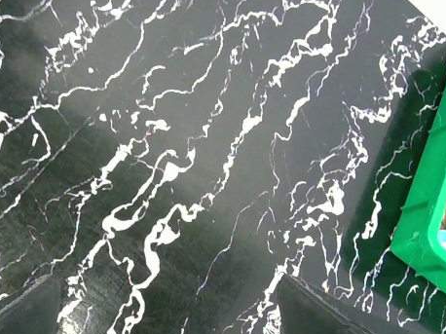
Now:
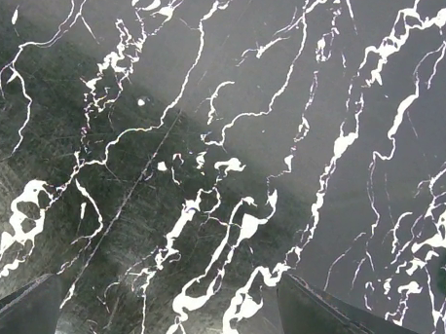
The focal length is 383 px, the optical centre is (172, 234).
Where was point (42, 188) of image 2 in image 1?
[3, 118]
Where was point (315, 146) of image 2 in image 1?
[227, 121]
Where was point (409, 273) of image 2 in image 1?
[305, 228]
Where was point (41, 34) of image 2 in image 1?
[17, 12]
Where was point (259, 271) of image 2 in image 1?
[178, 207]
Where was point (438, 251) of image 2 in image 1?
[329, 215]
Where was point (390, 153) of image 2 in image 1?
[287, 136]
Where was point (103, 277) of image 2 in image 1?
[46, 193]
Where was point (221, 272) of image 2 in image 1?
[145, 203]
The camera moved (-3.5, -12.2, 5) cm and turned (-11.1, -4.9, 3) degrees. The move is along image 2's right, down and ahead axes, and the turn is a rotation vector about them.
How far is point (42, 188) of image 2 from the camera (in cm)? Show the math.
In image 1: (3, 118)
Lens distortion: small
Corrected for the turn = (3, 118) rotated by (11.1, 4.9, -3) degrees = (21, 46)
Shift in y = 46 - 188 = -142 px
Pixels from centre = 46 - 234 = -188 px
Depth = (focal length * move down - pixels from centre * move ahead) / shift = (383 * (-12.2) - (-188) * 5) / (-142) = (-4672.6 - (-940)) / (-142) = -3732.6 / (-142) = 26.3 cm
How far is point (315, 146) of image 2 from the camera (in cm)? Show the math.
In image 1: (227, 121)
Lens distortion: small
Corrected for the turn = (227, 121) rotated by (11.1, 4.9, -3) degrees = (258, 28)
Shift in y = 28 - 146 = -118 px
Pixels from centre = 28 - 234 = -206 px
Depth = (focal length * move down - pixels from centre * move ahead) / shift = (383 * (-12.2) - (-206) * 5) / (-118) = (-4672.6 - (-1030)) / (-118) = -3642.6 / (-118) = 30.9 cm
